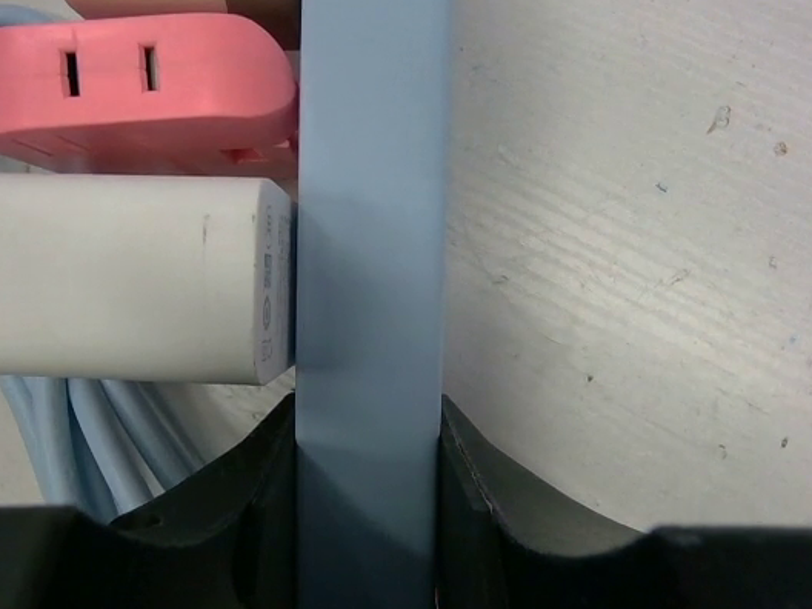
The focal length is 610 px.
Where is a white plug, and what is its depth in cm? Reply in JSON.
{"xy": [94, 277], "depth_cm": 8.6}
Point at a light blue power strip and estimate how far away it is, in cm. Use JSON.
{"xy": [374, 13], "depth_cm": 10.5}
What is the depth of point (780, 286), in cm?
13.9
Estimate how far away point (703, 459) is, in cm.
14.3
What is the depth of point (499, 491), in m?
0.087
